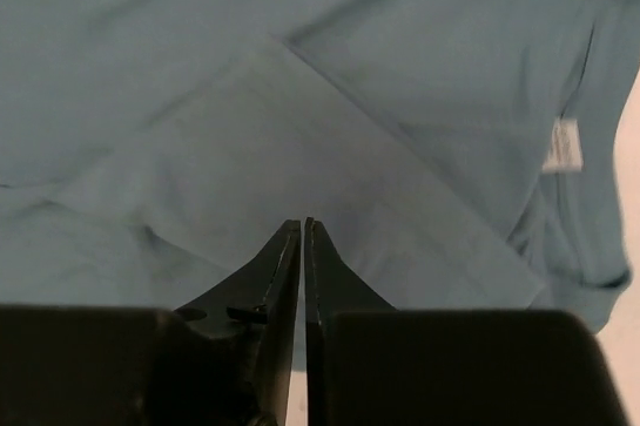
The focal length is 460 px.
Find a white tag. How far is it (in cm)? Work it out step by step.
Location: (565, 154)
Opposite edges: (563, 119), (563, 170)
Size in pixels = 170 - 119 = 51 px
True size ≈ 2.6 cm
Distance = focal length · true size / size in pixels = 460 · 2.6 / 51 = 23.5 cm
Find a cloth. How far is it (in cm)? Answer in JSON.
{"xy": [176, 81], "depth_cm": 21.5}
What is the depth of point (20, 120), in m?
0.216
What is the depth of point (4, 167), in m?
0.223
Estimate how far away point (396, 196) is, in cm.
23.3
